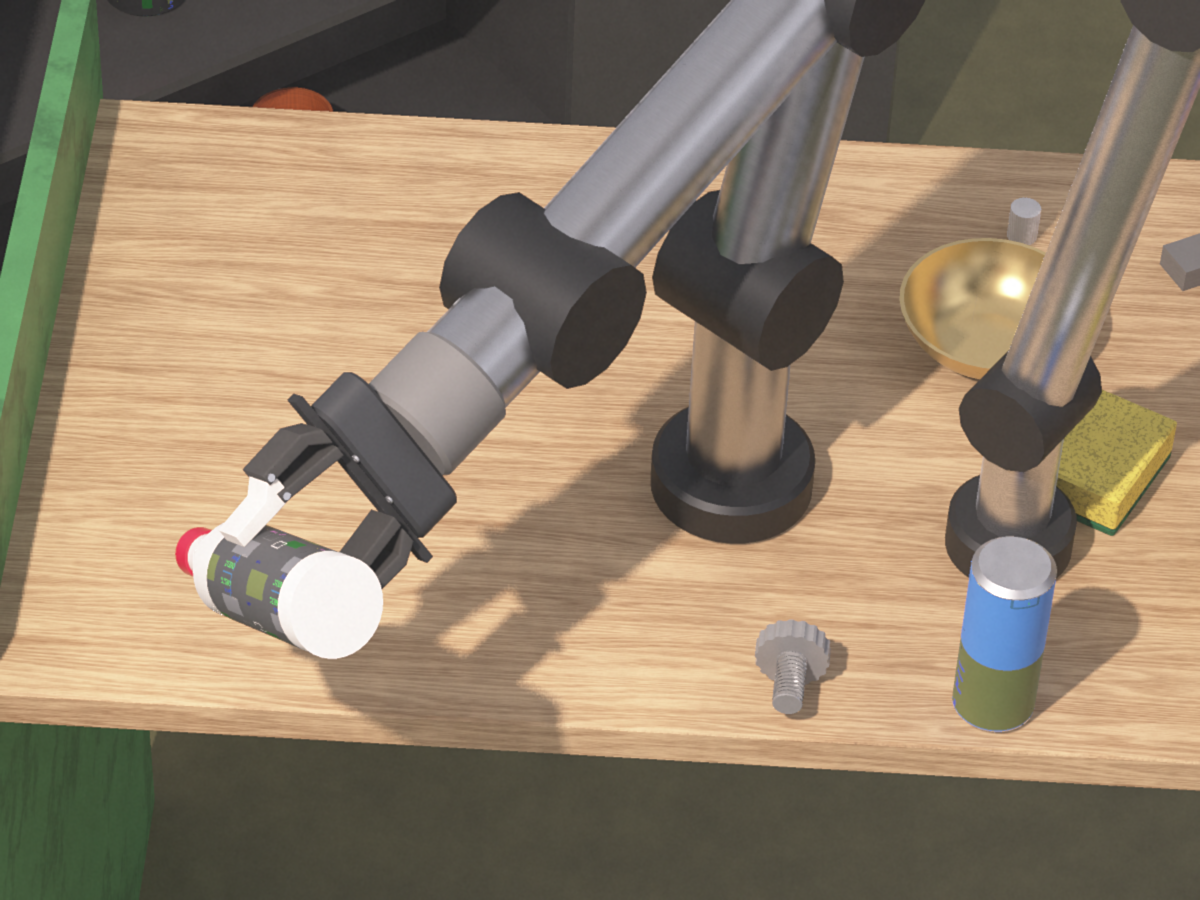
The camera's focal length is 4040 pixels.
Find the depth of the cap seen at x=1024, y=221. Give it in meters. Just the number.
2.88

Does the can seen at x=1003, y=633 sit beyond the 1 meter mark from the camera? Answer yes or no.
yes

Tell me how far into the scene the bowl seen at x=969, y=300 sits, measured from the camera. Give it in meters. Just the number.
2.85

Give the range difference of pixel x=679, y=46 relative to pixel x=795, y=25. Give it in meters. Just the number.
1.66

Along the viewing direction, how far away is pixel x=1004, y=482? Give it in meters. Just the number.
2.61

